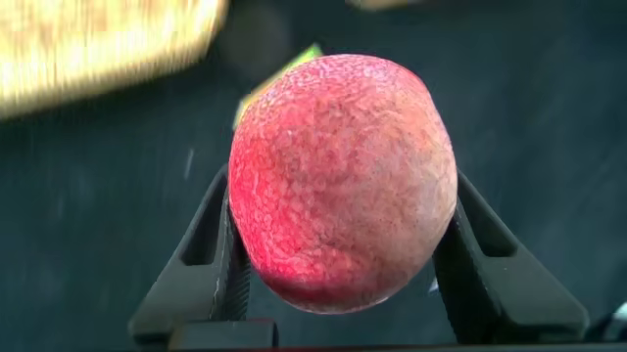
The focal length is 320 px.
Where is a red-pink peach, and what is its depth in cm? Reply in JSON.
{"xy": [343, 186], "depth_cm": 6.4}
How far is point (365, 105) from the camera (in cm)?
6.8
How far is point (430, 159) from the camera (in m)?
0.067
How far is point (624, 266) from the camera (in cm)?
42.6
